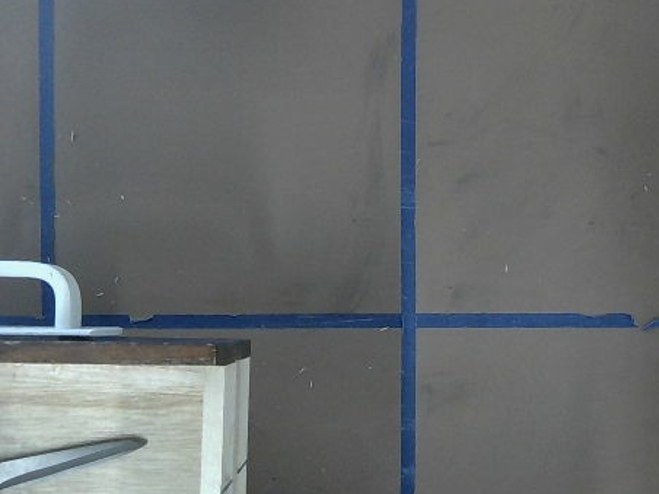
depth reading for point column 610, row 432 (inches): 17.7
range point column 610, row 432 to point column 363, row 402 (inches): 6.7
measured distance point column 333, row 372 to point column 480, row 375 (inches): 4.0
point column 333, row 372 camera depth (inches): 18.1
